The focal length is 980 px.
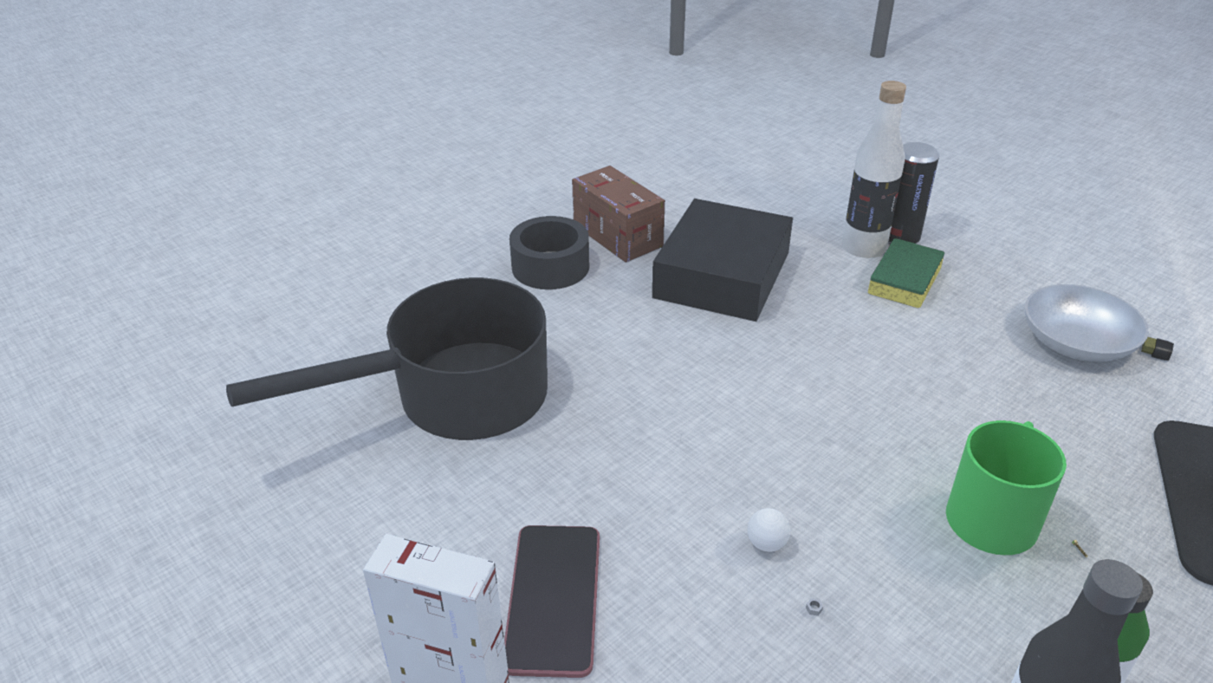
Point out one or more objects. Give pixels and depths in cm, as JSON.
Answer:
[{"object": "pot", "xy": [449, 343], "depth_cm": 115.5}, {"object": "bowl", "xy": [1085, 322], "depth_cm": 118.8}]

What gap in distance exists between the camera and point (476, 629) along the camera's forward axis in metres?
0.704

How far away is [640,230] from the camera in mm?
1290

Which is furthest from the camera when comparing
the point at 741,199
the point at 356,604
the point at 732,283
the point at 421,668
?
the point at 741,199

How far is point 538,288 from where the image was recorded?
1258 millimetres

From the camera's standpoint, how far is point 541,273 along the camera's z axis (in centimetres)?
124.3

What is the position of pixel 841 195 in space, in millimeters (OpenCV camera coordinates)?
(347, -215, 1440)

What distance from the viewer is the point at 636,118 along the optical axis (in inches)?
64.82

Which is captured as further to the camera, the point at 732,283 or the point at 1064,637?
the point at 732,283

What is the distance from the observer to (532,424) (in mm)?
1060

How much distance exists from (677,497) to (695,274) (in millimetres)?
323

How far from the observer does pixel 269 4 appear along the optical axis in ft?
6.852

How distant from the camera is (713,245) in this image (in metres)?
1.231

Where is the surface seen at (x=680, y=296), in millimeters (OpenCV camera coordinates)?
(93, -56, 1221)

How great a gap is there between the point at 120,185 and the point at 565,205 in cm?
67.8

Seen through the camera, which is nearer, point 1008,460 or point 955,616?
point 955,616

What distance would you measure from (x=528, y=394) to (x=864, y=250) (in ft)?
1.743

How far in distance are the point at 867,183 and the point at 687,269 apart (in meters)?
0.266
